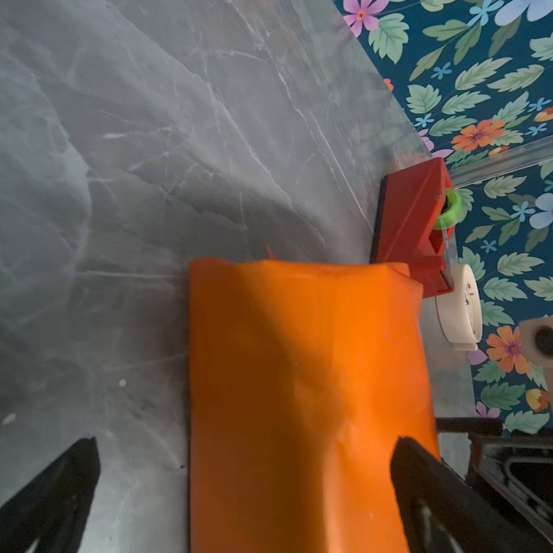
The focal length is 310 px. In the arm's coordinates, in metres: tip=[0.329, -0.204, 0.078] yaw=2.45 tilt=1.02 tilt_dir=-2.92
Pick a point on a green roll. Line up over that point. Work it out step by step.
Green roll: at (452, 214)
Where the gripper would land: (140, 431)
Gap right in the picture ≈ 0.295 m
Gap up in the picture ≈ 0.175 m
Picture right, in the arm's axes = (cos(yaw), sin(yaw)) = (cos(2.45), sin(2.45)) = (-0.770, 0.638)
Picture up, in the arm's axes = (-sin(yaw), cos(yaw)) = (-0.638, -0.770)
Move = gap right * picture right + gap up * picture up = 0.295 * (-0.770, 0.638) + 0.175 * (-0.638, -0.770) = (-0.339, 0.053) m
New position = tip + move = (0.329, -0.204) + (-0.339, 0.053) = (-0.010, -0.151) m
Length of the move = sqrt((-0.339)^2 + 0.053^2) = 0.343 m
Lined up to begin with (within 0.02 m)? 0.343 >= 0.02, so no
